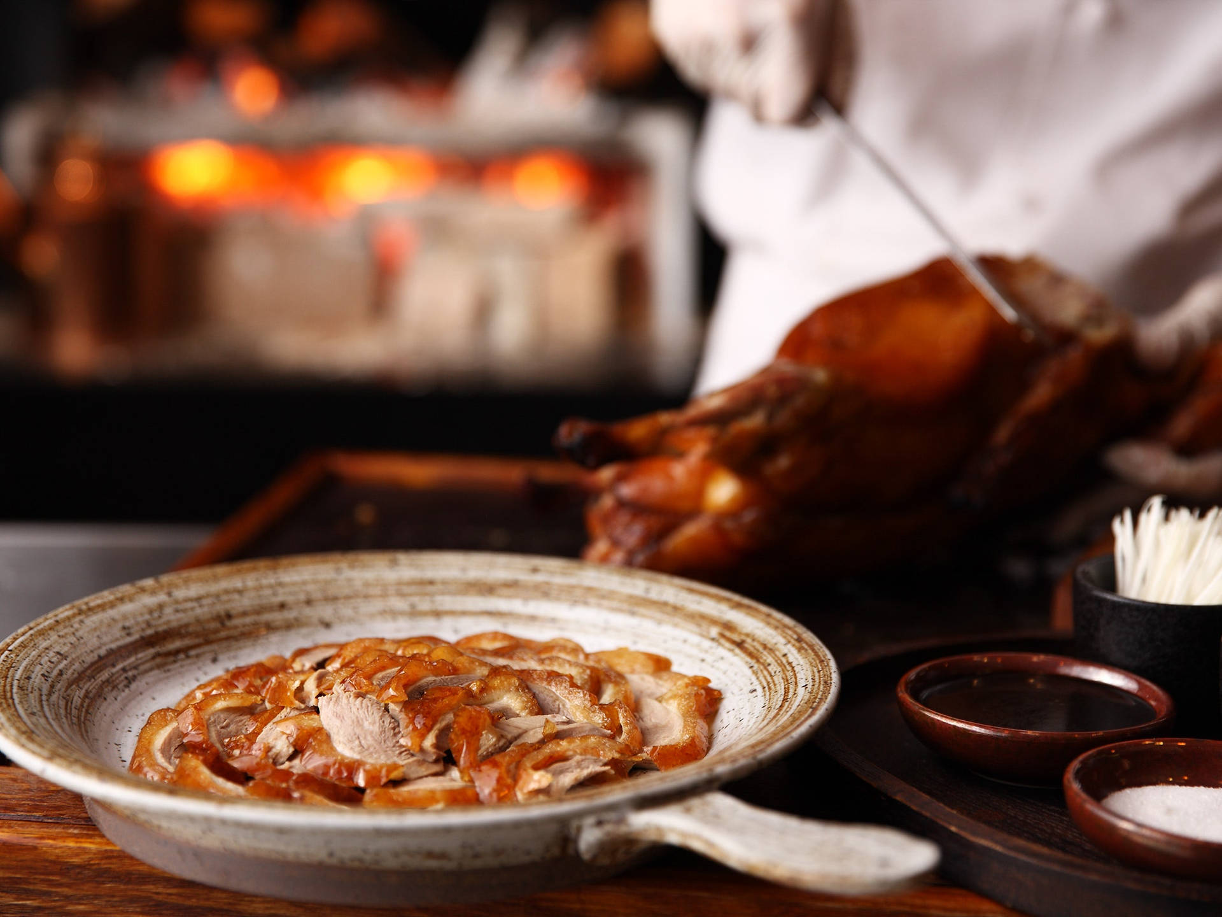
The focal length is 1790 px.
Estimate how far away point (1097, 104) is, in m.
1.065
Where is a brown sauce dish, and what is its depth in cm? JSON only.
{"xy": [1028, 712], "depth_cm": 63.7}
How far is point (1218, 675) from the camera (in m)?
0.654
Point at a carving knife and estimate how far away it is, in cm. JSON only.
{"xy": [932, 220], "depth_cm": 82.5}
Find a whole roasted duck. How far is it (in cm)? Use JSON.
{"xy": [872, 433], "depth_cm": 83.2}
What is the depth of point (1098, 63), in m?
1.056
